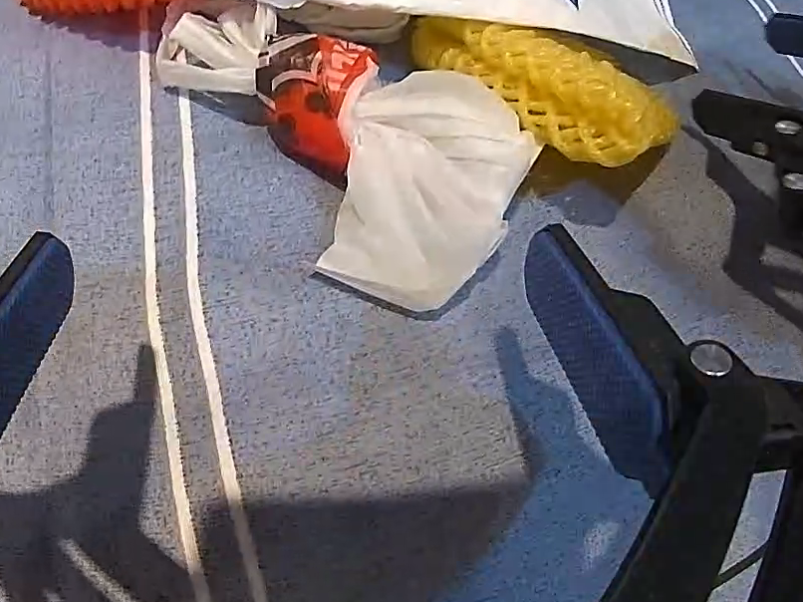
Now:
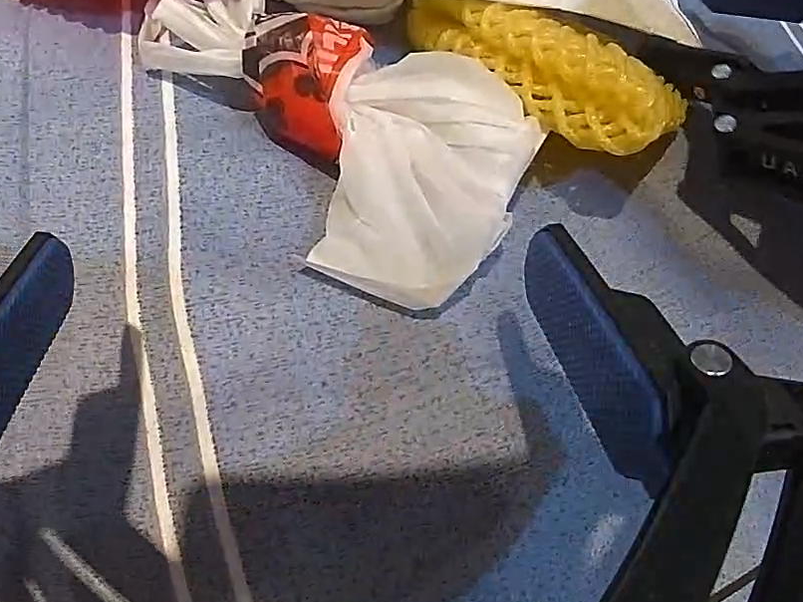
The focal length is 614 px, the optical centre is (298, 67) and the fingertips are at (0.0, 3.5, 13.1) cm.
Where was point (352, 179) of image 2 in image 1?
[359, 190]
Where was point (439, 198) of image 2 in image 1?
[440, 210]
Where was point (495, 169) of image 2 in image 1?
[492, 181]
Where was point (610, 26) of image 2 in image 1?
[604, 44]
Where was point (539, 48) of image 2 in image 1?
[534, 66]
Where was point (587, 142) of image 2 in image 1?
[579, 154]
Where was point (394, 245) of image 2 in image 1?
[398, 252]
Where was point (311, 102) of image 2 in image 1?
[320, 118]
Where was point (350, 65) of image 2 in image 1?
[357, 83]
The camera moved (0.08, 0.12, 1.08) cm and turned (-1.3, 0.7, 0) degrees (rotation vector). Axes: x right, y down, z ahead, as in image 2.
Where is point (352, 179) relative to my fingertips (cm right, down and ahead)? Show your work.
Match in image 1: (359, 190)
Lens distortion: small
With the camera's turn undone = (359, 190) rotated by (1.3, -0.7, 0) degrees = (351, 175)
Parallax in y = 175 - 179 = -4 px, too small to triangulate
Depth by eye ≈ 14.8 cm
Right of the camera = (x - centre x) * depth / focal length = (352 - 298) * 14.8 / 614 = 1.3 cm
Down from the camera = (y - centre y) * depth / focal length = (179 - 67) * 14.8 / 614 = 2.7 cm
Offset = (right, down, depth) - fingertips = (1.3, 2.7, 14.8) - (0.0, 3.5, 13.1) = (1.3, -0.8, 1.7) cm
Between the fingers? no
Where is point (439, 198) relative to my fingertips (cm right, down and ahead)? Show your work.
Match in image 1: (440, 210)
Lens distortion: small
With the camera's turn undone = (440, 210) rotated by (1.3, -0.7, 0) degrees = (431, 195)
Parallax in x = 431 - 439 = -8 px, too small to triangulate
Depth by eye ≈ 14.0 cm
Right of the camera = (x - centre x) * depth / focal length = (439 - 298) * 14.0 / 614 = 3.2 cm
Down from the camera = (y - centre y) * depth / focal length = (198 - 67) * 14.0 / 614 = 3.0 cm
Offset = (right, down, depth) - fingertips = (3.2, 3.0, 14.0) - (0.0, 3.5, 13.1) = (3.2, -0.5, 0.9) cm
Between the fingers? maybe
